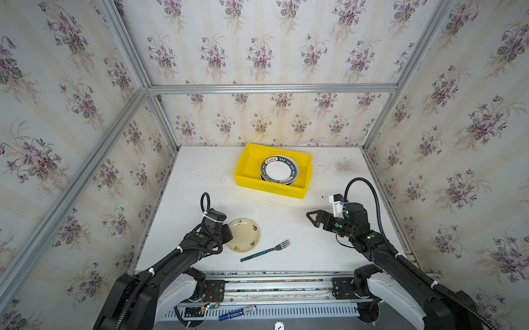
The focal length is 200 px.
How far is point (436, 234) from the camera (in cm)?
79.9
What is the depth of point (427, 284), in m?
0.458
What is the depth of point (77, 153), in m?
0.626
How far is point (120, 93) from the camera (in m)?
0.813
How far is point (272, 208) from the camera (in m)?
0.975
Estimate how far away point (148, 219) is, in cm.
97.0
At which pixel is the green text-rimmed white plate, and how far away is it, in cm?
(284, 170), 105.1 cm
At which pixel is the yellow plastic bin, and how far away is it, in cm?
(247, 173), 111.9 cm
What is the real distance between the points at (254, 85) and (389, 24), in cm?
61.6
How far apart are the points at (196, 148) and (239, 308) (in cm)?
87.8
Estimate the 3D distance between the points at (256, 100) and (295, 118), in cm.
25.3
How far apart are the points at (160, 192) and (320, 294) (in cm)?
89.5
